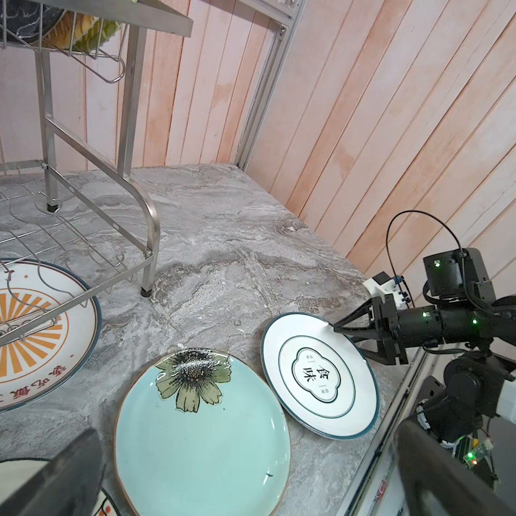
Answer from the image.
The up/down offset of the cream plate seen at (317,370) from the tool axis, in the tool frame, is 9.9 inches down.
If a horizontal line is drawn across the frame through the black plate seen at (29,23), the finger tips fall below it.
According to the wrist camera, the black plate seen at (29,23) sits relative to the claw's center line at 5.4 inches up.
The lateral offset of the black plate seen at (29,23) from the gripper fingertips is 5.9 inches to the left.
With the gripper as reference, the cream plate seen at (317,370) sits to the right.
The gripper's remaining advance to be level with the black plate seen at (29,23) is 7.5 inches.
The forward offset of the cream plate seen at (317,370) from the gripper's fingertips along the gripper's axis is 11.2 inches.
